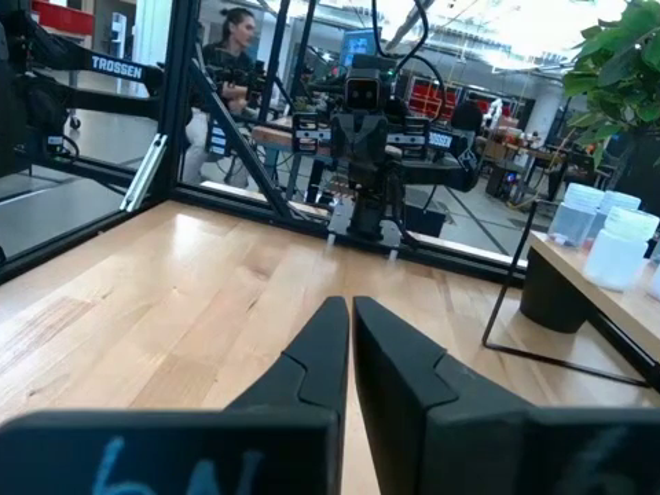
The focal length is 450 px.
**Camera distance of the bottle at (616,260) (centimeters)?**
Roughly 33.9 centimeters from the viewpoint.

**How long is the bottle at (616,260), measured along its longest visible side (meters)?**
I'd guess 0.063 meters.

